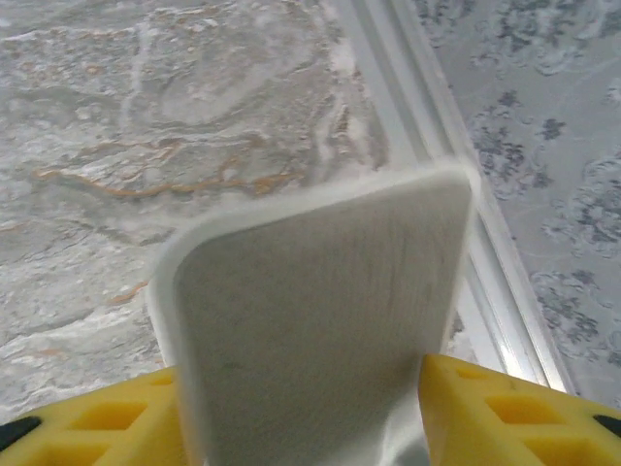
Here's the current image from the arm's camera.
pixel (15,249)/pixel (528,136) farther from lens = pixel (528,136)
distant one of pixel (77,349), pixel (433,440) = pixel (77,349)
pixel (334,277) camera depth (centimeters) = 7.7
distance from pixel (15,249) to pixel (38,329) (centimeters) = 3.5
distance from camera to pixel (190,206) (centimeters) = 17.5
